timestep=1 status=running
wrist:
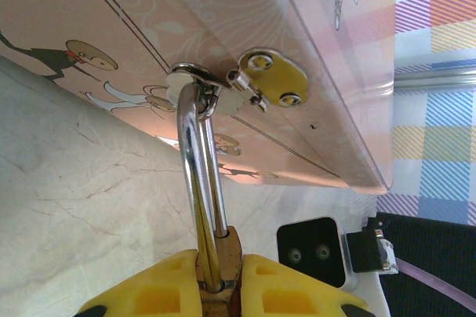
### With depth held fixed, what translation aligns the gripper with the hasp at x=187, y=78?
Needs 0.8 cm left and 5.7 cm up to point at the hasp at x=187, y=78.

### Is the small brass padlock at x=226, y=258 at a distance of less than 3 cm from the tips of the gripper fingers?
Yes.

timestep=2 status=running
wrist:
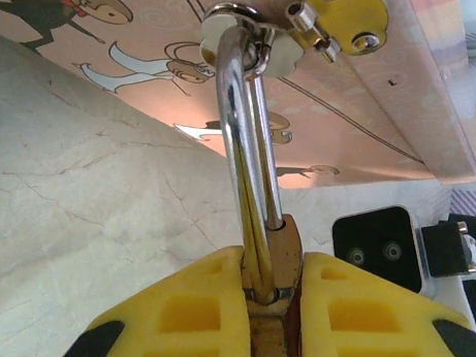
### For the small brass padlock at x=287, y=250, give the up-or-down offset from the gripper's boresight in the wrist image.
Around 1.8 cm up, I think.

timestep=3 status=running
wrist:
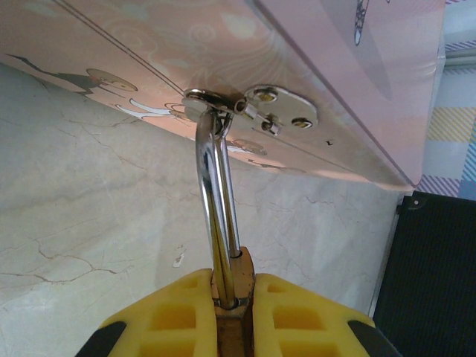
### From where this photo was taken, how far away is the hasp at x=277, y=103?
Somewhere near 6.8 cm.

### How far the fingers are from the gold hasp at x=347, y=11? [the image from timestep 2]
Around 6.1 cm, I'd say.

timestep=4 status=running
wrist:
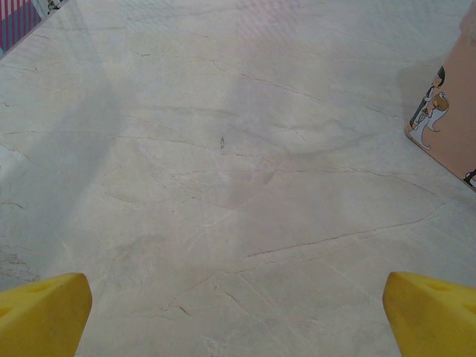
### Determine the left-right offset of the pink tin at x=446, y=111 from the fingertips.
It's 12.2 cm right.

